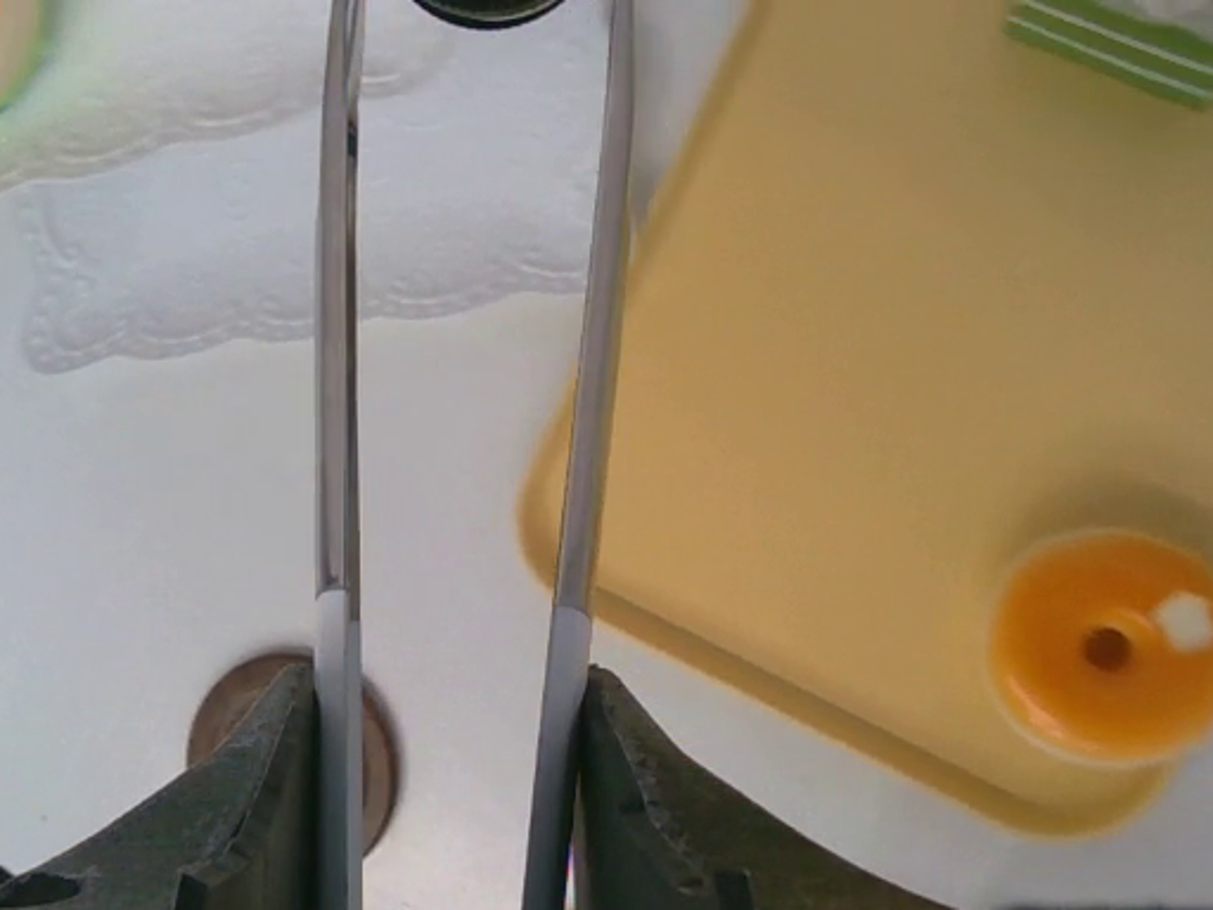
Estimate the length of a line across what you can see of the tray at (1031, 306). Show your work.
Real size ≈ 22.1 cm
Edge pixels: (815, 729), (1134, 91)
Size in the image = √((1134 − 815)² + (729 − 91)²) = 713 px
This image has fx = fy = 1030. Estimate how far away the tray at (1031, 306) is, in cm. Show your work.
Distance = focal length × real size ÷ size in the image = 1030 × 22.1 ÷ 713 = 31.9 cm
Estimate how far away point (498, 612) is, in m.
0.377
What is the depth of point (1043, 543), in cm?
30.3
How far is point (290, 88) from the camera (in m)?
0.248
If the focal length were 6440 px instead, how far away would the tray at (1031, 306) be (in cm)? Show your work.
Distance = focal length × real size ÷ size in the image = 6440 × 22.1 ÷ 713 = 199.6 cm
